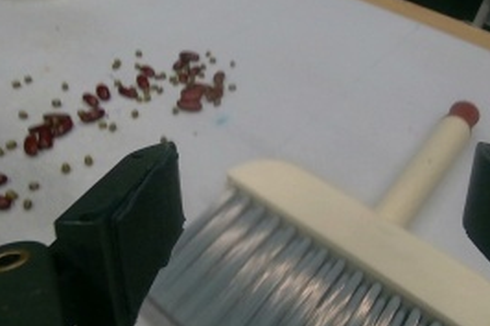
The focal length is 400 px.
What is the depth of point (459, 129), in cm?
29.2
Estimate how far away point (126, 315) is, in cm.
6.9
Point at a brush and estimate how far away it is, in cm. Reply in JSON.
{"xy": [303, 286], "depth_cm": 19.2}
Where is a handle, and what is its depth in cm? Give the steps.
Position in the image: (420, 175)
Opposite edges: (416, 153), (443, 172)
Size in pixels = √((443 - 416)² + (172 - 153)²) = 33 px
Actual size ≈ 2.2 cm
Distance from the camera = focal length × actual size / size in pixels = 400 × 2.2 / 33 = 26.7 cm
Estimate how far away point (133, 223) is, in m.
0.071
